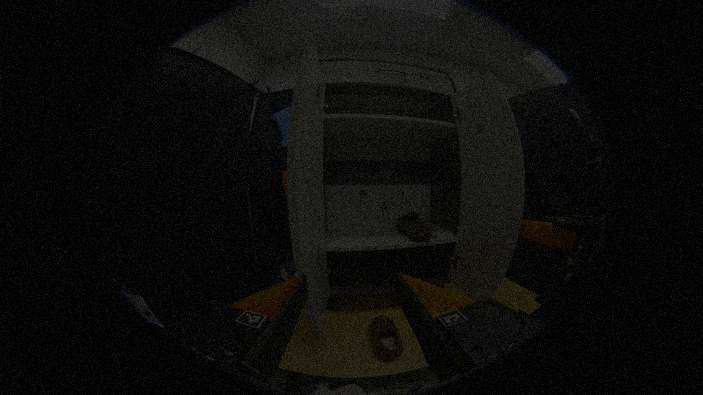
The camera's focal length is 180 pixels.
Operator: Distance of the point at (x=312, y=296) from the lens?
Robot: About 290 millimetres
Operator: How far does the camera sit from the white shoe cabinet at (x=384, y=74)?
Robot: About 463 millimetres
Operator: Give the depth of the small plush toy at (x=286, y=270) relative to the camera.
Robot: About 579 millimetres
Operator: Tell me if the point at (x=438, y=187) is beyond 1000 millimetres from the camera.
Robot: Nope
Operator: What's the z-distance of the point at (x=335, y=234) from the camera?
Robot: About 664 millimetres
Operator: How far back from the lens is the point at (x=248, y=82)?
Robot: About 746 millimetres
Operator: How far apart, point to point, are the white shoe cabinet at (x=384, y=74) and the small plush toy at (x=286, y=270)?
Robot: About 888 millimetres
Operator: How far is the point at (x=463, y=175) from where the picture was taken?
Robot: About 523 millimetres
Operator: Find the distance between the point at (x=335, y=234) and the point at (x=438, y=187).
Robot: About 498 millimetres
